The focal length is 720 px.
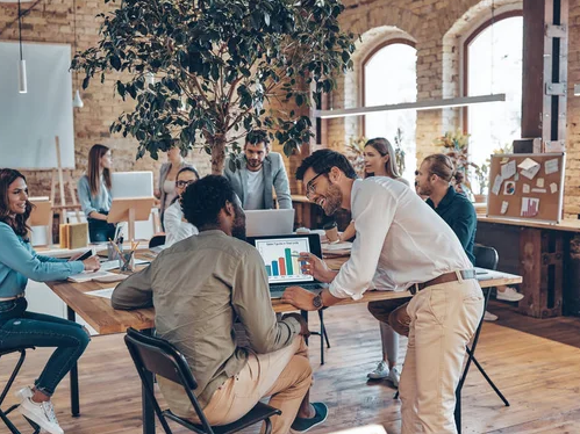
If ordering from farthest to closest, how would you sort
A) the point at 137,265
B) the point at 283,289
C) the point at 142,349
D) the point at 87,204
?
the point at 87,204 → the point at 137,265 → the point at 283,289 → the point at 142,349

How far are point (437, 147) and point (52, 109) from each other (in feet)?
16.8

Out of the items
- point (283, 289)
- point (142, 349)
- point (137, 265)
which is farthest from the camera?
point (137, 265)

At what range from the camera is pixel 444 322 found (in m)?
2.93

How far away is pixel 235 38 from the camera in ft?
11.6

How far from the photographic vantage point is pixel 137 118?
12.7 feet

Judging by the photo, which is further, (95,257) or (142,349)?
(95,257)

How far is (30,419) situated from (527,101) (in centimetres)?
498

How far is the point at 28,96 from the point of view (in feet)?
31.6

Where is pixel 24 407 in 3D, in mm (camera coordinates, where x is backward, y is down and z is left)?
(-3600, 948, 1314)

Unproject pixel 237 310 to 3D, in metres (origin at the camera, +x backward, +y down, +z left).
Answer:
(-2.65, 0.34, 0.19)

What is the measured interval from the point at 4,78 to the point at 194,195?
7667mm

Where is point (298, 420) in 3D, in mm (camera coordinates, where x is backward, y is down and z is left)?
(-3749, 1062, -43)

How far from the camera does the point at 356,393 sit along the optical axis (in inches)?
172

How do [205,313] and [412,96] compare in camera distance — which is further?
[412,96]

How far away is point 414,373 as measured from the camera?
320cm

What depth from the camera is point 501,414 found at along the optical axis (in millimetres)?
3982

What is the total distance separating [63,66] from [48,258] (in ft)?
21.3

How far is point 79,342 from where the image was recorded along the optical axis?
143 inches

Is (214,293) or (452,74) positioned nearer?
(214,293)

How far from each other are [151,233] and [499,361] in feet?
20.2

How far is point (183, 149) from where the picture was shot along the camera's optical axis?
3.76 meters

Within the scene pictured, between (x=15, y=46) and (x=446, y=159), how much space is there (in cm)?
704
